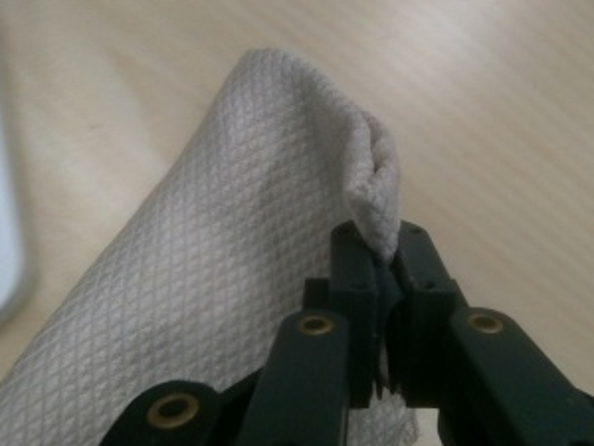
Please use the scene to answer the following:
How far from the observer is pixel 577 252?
161mm

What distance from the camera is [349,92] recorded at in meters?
0.164

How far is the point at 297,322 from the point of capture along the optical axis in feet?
0.229

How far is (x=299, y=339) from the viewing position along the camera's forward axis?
6.5 centimetres

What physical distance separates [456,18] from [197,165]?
0.152 m

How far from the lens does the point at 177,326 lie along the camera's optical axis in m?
0.095

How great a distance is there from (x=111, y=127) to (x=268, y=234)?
6.4 centimetres

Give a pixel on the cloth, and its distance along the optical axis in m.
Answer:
(214,286), 0.101 m

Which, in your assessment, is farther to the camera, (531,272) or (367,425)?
(531,272)

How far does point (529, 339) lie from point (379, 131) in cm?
5.7

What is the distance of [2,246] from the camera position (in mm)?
117

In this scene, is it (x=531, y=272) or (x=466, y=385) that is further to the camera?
(x=531, y=272)

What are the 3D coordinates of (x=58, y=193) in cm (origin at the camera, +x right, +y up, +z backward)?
(-6.6, 0.8, -12.6)

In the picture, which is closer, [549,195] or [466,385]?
[466,385]

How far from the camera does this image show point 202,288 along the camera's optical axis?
10.0 cm

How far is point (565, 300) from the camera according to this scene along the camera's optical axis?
15.1cm

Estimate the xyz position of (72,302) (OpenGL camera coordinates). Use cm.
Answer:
(-5.1, -1.8, -10.3)

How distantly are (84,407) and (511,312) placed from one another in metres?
0.130
